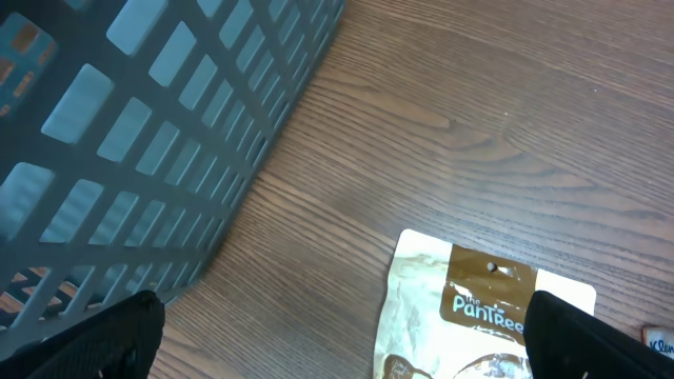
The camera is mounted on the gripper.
Suppose two copies of the brown-and-cream Pantree snack pouch at (461, 290) slid sideways at the same speed in opposite directions. Which way, left or right, is the one that exits the photo last going?
A. left B. right
A
Suppose a hand presses on the camera-view right side of the brown-and-cream Pantree snack pouch at (461, 290) and shoves it sideways; will the brown-and-cream Pantree snack pouch at (461, 290) go toward the gripper or away from the gripper?
A. away from the gripper B. toward the gripper
B
